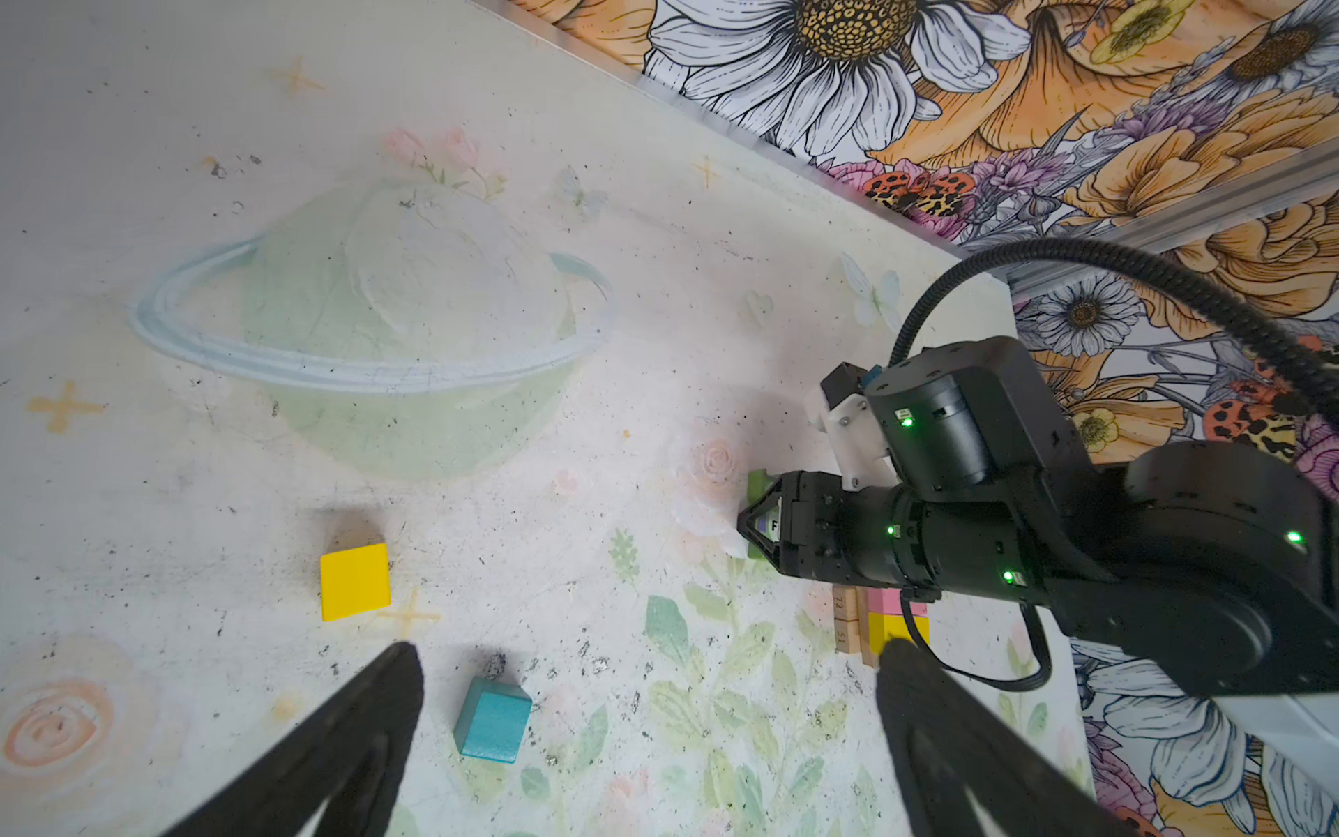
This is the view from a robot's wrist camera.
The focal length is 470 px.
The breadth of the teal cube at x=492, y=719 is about 4 cm.
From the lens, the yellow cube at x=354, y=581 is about 24 cm away.
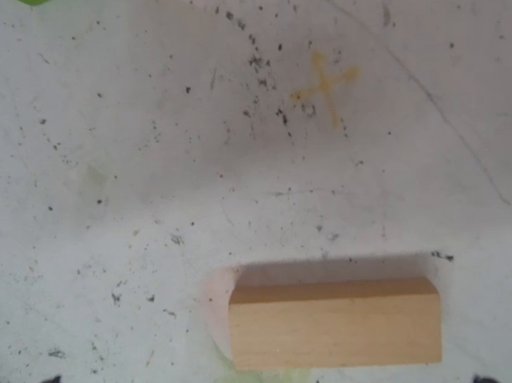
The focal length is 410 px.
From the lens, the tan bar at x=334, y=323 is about 15 cm away.
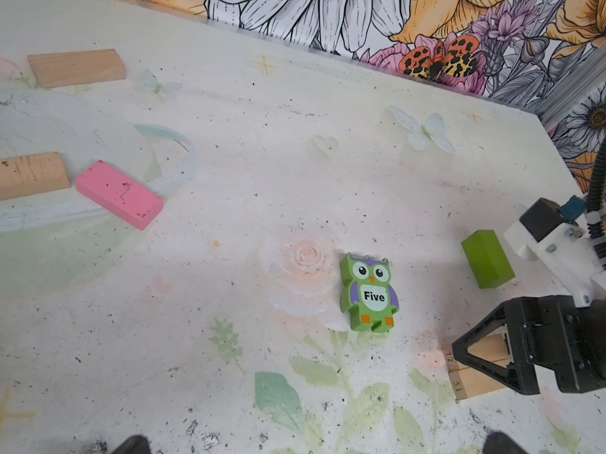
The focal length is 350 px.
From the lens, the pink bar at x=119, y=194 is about 29 cm away.
